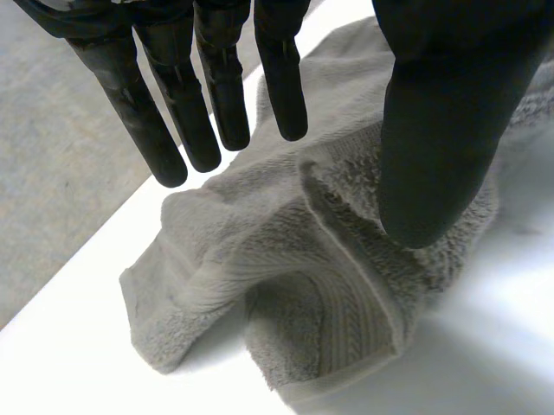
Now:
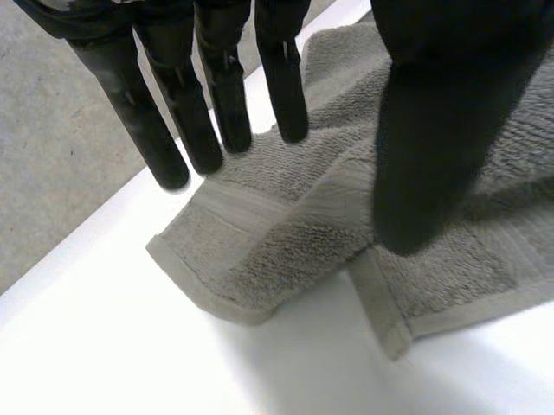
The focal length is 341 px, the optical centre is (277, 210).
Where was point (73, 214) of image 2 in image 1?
[72, 240]
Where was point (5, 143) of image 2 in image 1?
[6, 182]
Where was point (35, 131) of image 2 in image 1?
[31, 169]
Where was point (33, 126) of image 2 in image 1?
[29, 164]
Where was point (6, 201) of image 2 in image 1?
[11, 233]
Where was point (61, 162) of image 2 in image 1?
[57, 194]
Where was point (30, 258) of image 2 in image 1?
[37, 281]
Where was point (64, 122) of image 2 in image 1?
[57, 158]
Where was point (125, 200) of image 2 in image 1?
[116, 225]
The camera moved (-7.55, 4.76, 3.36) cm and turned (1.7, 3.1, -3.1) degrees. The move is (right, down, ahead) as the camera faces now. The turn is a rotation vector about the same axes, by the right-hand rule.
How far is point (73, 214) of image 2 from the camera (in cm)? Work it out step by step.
In image 1: (72, 240)
Lens distortion: small
With the camera's turn undone = (72, 240) rotated by (-1.7, -3.1, 3.1) degrees = (44, 239)
Parallax in x = 44 - 73 = -29 px
Pixels from centre = 44 - 277 = -233 px
Depth = (focal length * move right - pixels from centre * move ahead) / parallax = (341 * (-7.55) - (-233) * 3.36) / (-29) = (-2574.55 - (-782.88)) / (-29) = -1791.67 / (-29) = 61.8 cm
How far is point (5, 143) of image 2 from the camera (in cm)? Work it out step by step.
In image 1: (6, 182)
Lens distortion: small
With the camera's turn undone = (6, 182) rotated by (-1.7, -3.1, 3.1) degrees = (-23, 175)
Parallax in y = 175 - 143 = 32 px
Pixels from centre = 175 - 210 = -35 px
Depth = (focal length * move down - pixels from centre * move ahead) / parallax = (341 * 4.76 - (-35) * 3.36) / 32 = (1623.16 - (-117.6)) / 32 = 1740.76 / 32 = 54.4 cm
